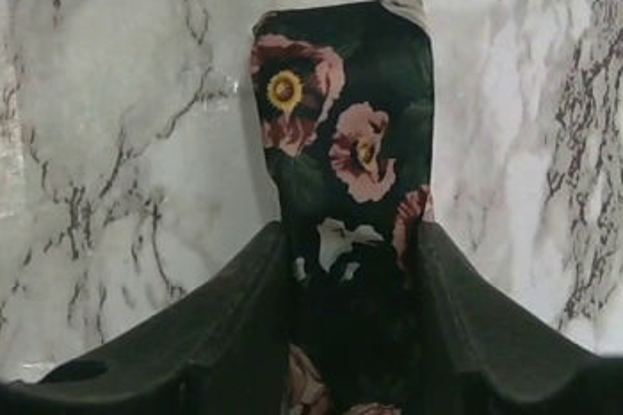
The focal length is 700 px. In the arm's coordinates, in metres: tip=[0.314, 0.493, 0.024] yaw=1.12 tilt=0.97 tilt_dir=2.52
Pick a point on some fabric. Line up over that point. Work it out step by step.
Fabric: pixel (340, 73)
Spot straight below the gripper: (355, 240)
Gap right in the image ≈ -0.005 m
Gap up in the image ≈ 0.032 m
Image right, in the arm's axes = (cos(yaw), sin(yaw)) = (cos(1.12), sin(1.12)) = (0.436, 0.900)
Image up, in the arm's axes = (-sin(yaw), cos(yaw)) = (-0.900, 0.436)
Move = gap right × image right + gap up × image up = -0.005 × (0.436, 0.900) + 0.032 × (-0.900, 0.436) = (-0.031, 0.009) m
Goal = tip + move = (0.314, 0.493) + (-0.031, 0.009) = (0.283, 0.502) m
Length of the move = √((-0.031)² + 0.009²) = 0.032 m
Lined up to begin with (within 0.02 m)? 0.032 ≥ 0.02, so no
